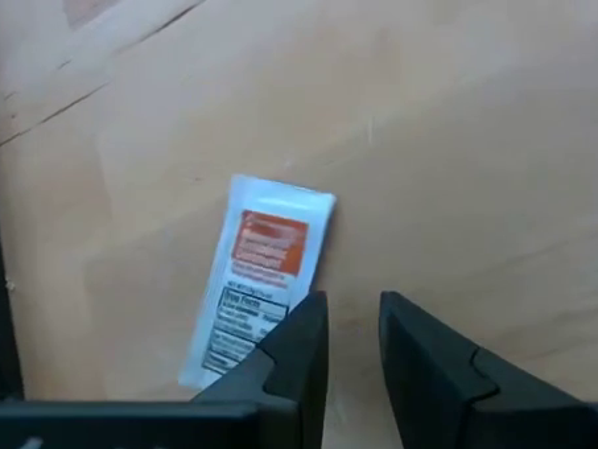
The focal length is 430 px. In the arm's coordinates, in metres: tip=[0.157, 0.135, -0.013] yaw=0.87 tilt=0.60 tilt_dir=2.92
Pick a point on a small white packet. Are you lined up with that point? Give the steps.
Small white packet: pixel (279, 213)
Going straight down, the gripper lands at: (357, 316)
Error right in the picture ≈ -0.017 m
Error up in the picture ≈ 0.026 m
Picture right, in the arm's axes = (cos(yaw), sin(yaw)) = (cos(0.87), sin(0.87)) = (0.645, 0.764)
Picture up, in the arm's axes = (-sin(yaw), cos(yaw)) = (-0.764, 0.645)
Move = error right × picture right + error up × picture up = -0.017 × (0.645, 0.764) + 0.026 × (-0.764, 0.645) = (-0.031, 0.004) m
Goal = tip + move = (0.157, 0.135) + (-0.031, 0.004) = (0.126, 0.139) m
Length of the move = √((-0.031)² + 0.004²) = 0.031 m
Lined up (within 0.02 m)? 0.031 ≥ 0.02, so no
